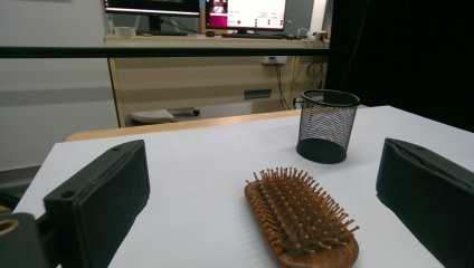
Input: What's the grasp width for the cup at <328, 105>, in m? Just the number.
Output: 0.076
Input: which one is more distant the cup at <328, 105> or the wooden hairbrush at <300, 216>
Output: cup
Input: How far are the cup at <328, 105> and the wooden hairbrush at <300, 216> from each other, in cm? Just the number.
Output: 17.9
